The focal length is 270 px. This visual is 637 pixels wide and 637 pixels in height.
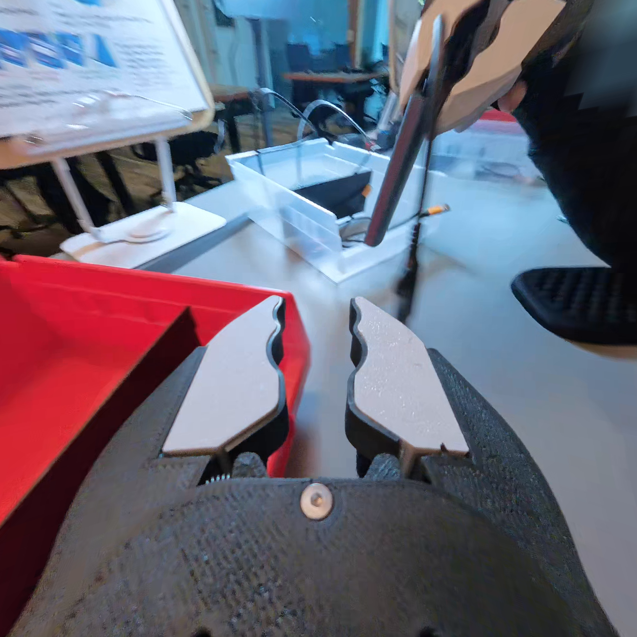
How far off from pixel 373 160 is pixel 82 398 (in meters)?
0.52

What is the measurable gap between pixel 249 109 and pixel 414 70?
2.24 metres

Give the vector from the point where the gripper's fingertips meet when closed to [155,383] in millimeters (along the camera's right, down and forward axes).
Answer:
(-122, 57, 56)

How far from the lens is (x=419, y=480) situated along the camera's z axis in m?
0.06

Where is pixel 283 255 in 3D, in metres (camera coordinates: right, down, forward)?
(-0.055, -0.100, 0.425)

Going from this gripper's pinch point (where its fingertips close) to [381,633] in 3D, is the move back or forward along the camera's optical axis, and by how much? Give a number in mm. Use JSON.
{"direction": "back", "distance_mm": 108}

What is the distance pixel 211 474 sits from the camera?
61mm

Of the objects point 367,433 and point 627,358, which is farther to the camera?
point 627,358

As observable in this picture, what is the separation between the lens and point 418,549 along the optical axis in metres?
0.04

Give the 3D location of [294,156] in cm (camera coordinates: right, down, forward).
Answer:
(-4.6, -30.8, 50.6)

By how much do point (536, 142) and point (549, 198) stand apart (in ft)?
1.40

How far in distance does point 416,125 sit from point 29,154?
1.301ft

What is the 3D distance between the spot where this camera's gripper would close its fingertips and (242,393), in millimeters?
78

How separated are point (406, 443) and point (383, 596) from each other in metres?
0.03

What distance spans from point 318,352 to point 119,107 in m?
0.40

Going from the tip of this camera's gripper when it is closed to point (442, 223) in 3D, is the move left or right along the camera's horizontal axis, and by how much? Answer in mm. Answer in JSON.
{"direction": "right", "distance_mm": 231}

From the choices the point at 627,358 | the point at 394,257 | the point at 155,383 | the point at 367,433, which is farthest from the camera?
the point at 394,257

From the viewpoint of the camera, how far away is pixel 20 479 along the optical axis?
19.9 cm

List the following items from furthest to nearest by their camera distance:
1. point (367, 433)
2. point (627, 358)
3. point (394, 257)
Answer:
point (394, 257) > point (627, 358) > point (367, 433)

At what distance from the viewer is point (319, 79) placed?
8.735 ft

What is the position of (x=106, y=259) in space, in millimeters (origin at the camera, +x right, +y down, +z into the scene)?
(-323, -89, 407)

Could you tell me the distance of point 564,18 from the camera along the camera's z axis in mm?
151

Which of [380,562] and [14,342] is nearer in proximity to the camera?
[380,562]

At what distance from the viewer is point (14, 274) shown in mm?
241

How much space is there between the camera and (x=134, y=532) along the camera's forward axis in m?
0.05

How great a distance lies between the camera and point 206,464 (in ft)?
0.19

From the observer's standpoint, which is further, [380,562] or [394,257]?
[394,257]
